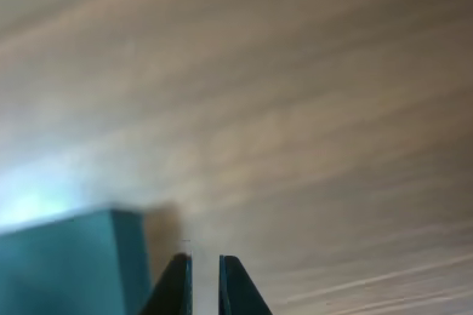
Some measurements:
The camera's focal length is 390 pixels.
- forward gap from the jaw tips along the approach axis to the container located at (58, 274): 26.3 centimetres
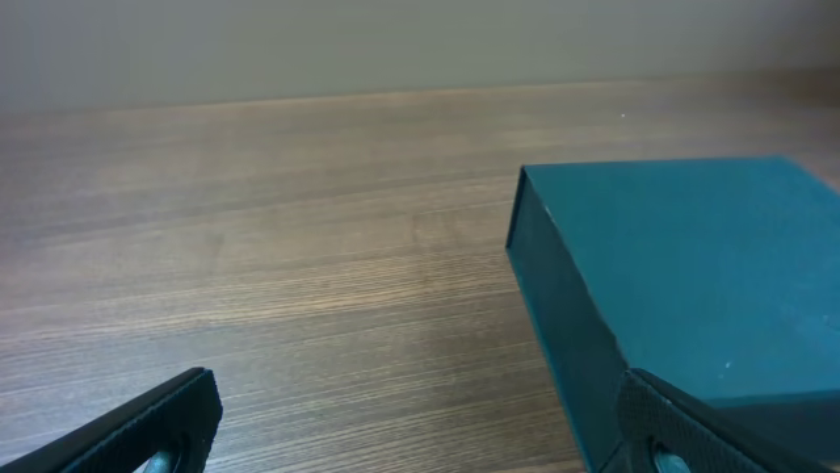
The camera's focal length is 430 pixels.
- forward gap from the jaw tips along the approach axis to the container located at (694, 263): 12.8 centimetres
